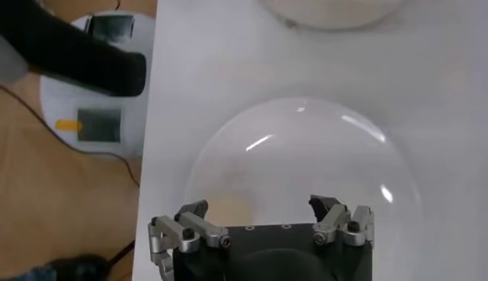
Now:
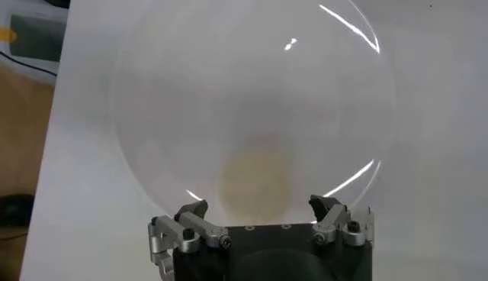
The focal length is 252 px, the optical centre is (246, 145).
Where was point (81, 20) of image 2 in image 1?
[154, 161]
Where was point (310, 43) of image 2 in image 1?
[336, 156]
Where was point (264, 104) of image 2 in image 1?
[302, 212]
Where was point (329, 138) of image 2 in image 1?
hidden
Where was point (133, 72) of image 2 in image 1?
[196, 199]
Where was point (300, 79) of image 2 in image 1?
[331, 187]
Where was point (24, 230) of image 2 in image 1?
out of view
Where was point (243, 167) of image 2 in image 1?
hidden
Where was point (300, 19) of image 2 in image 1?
[326, 137]
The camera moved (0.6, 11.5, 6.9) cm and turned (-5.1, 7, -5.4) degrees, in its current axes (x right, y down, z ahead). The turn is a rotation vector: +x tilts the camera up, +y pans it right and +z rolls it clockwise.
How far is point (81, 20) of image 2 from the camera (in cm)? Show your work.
In image 1: (154, 161)
Lens distortion: small
Corrected for the turn = (154, 161) rotated by (5.1, -7, 5.4) degrees = (117, 128)
Disparity in y = 128 - 20 = 108 px
Pixels from centre = 128 - 145 = -17 px
Depth = (focal length * move down - pixels from centre * move ahead) / disparity = (252 * 11.5 - (-17) * 6.9) / 108 = (2898 - (-117.3)) / 108 = 3015.3 / 108 = 27.9 cm
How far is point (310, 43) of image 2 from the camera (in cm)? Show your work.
In image 1: (336, 156)
Lens distortion: small
Corrected for the turn = (336, 156) rotated by (5.1, -7, 5.4) degrees = (302, 140)
Disparity in y = 140 - 43 = 97 px
Pixels from centre = 140 - 145 = -5 px
Depth = (focal length * move down - pixels from centre * move ahead) / disparity = (252 * 11.5 - (-5) * 6.9) / 97 = (2898 - (-34.5)) / 97 = 2932.5 / 97 = 30.2 cm
